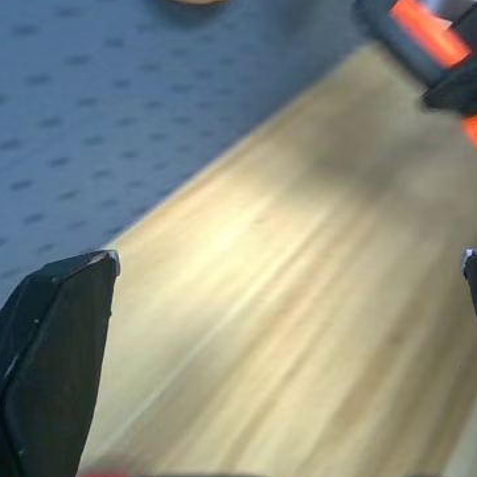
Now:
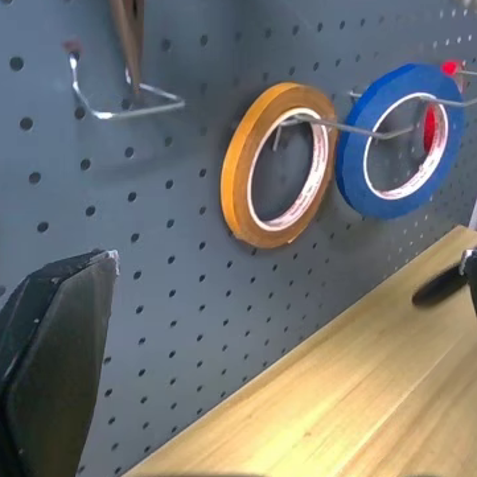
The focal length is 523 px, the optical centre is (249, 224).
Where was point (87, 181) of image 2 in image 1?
out of view
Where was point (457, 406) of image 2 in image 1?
[411, 183]
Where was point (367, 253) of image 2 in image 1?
[311, 33]
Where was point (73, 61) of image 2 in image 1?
out of view
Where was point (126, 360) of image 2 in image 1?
[35, 145]
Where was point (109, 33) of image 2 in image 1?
out of view
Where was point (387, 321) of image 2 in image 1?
[336, 110]
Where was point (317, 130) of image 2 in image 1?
out of view
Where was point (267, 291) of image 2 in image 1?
[199, 69]
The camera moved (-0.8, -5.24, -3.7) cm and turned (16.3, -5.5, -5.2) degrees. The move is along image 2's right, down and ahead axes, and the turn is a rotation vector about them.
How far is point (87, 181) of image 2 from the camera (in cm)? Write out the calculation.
Same point in image 1: out of view, so can't triangulate
Estimated depth ~ 24.1 cm
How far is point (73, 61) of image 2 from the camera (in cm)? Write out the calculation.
Same point in image 1: out of view, so can't triangulate
Estimated depth ~ 21.4 cm
